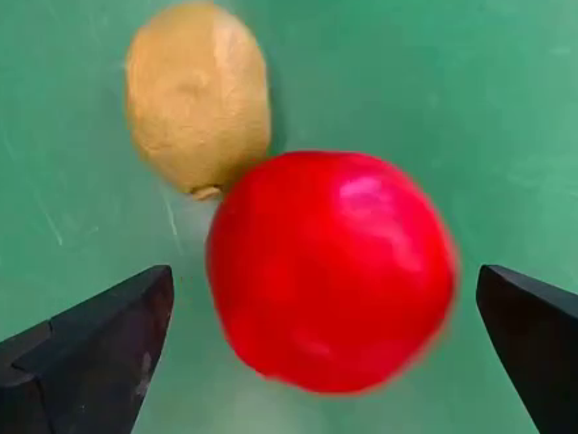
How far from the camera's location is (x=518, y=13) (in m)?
0.163

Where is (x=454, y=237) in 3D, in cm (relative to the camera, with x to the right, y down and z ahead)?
(6.3, 0.8, 16.0)

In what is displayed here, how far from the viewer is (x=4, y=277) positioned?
0.540 ft

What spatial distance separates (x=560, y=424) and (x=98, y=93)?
176 millimetres

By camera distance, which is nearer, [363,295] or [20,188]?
[363,295]

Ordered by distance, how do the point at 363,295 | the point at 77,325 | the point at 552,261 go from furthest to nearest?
1. the point at 552,261
2. the point at 363,295
3. the point at 77,325

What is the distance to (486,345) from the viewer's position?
0.520 feet

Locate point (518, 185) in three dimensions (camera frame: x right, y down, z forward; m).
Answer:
(0.088, -0.012, 0.161)

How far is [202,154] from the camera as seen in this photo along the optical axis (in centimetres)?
12.4

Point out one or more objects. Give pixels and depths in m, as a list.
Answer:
- tomato (329,272): 0.101 m
- pale fruit (199,97): 0.121 m

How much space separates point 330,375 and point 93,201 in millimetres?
114

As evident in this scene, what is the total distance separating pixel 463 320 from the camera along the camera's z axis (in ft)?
0.521

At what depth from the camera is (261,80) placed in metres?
0.130

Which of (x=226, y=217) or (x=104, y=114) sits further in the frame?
(x=104, y=114)

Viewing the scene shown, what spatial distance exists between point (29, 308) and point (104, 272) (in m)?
0.032

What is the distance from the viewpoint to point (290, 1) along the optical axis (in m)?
0.165

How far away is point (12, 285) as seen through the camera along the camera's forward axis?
6.47 inches

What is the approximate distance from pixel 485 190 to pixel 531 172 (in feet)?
0.063
